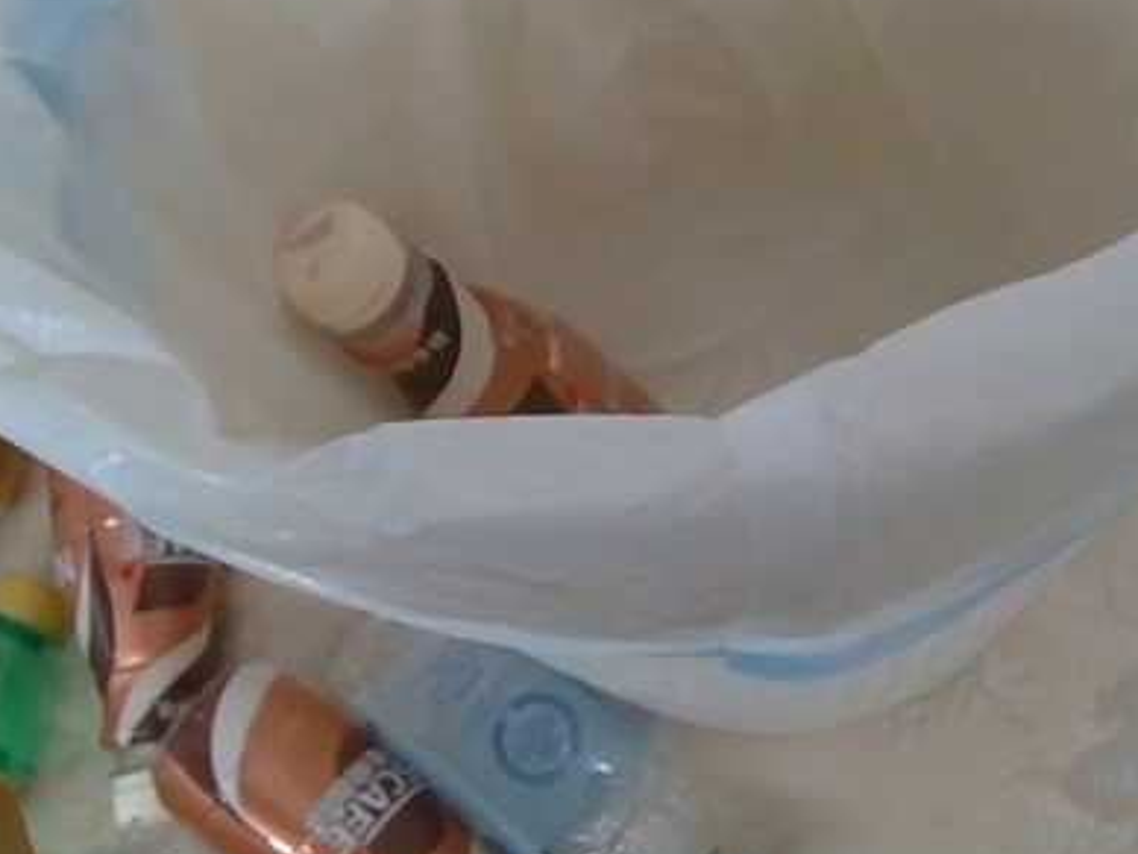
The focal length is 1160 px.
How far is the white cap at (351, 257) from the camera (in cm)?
31.3
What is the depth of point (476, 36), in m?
0.35
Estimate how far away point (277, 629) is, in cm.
44.7
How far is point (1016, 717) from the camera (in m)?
0.38
